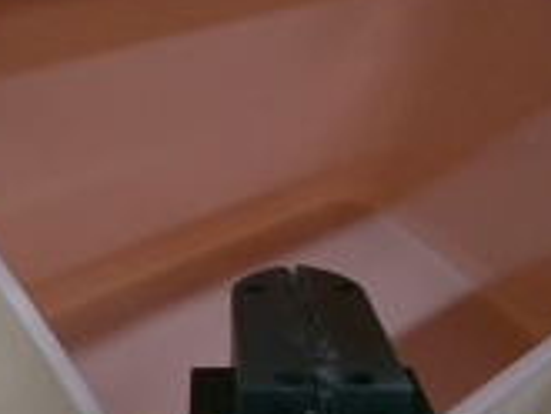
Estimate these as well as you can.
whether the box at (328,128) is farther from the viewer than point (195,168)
yep
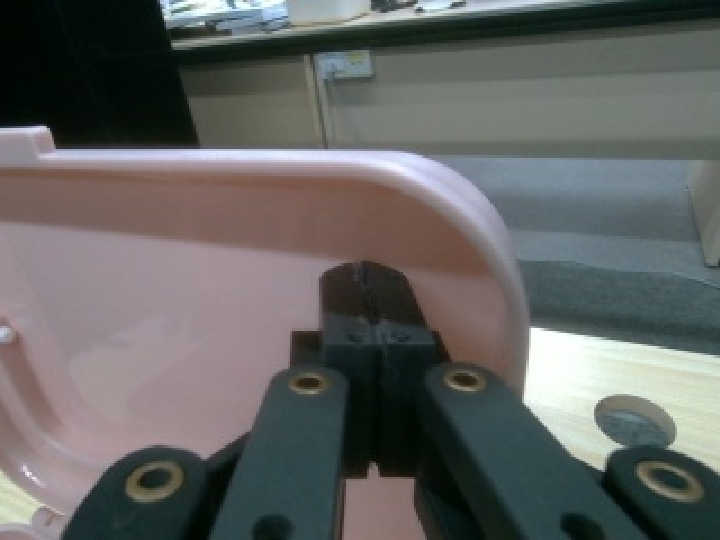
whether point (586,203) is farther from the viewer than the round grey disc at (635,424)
yep
